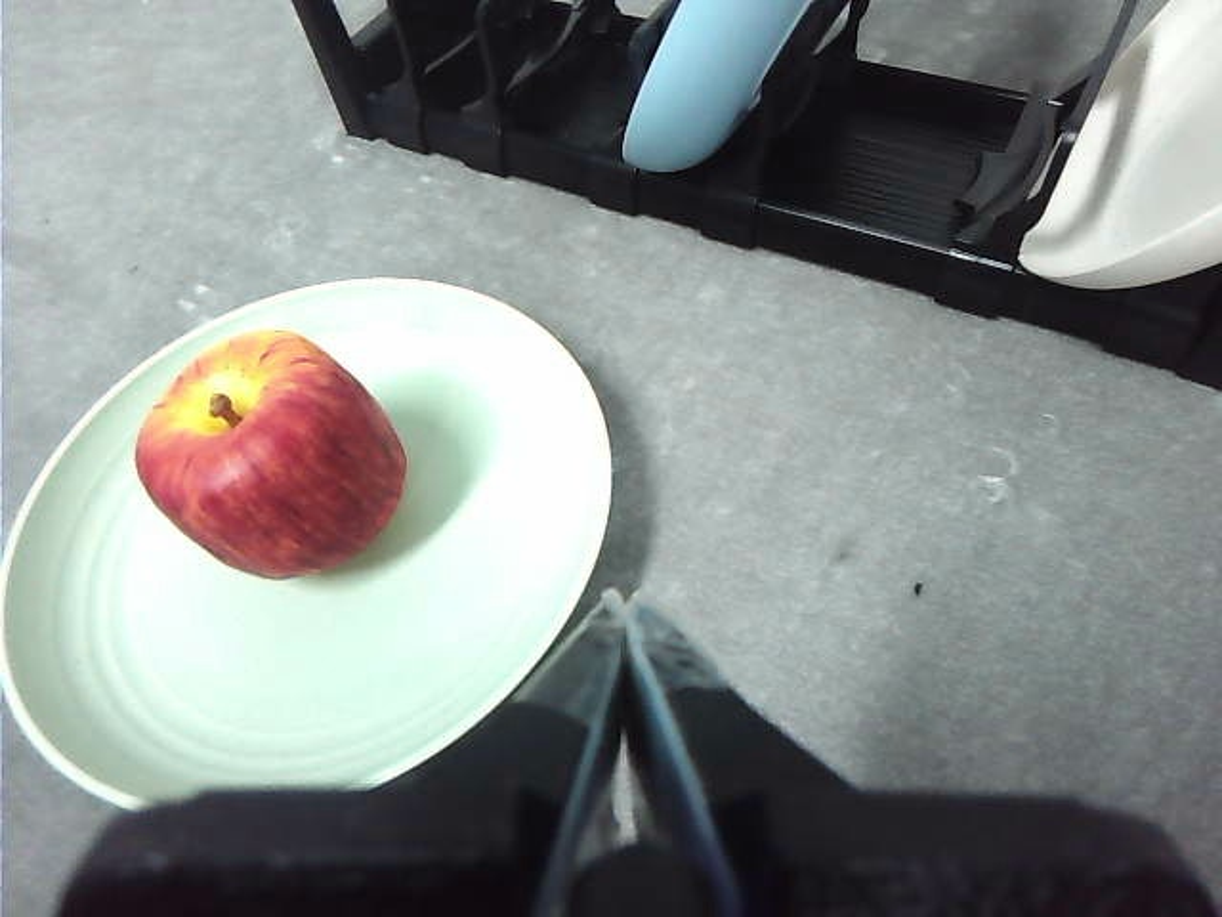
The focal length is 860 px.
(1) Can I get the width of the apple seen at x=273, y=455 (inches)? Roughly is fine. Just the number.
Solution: 3
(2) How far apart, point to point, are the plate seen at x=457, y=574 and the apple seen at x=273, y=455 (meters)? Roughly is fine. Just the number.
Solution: 0.07
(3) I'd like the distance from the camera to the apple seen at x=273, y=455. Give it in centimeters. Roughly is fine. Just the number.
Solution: 23
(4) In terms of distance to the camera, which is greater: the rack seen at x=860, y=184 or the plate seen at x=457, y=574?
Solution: rack
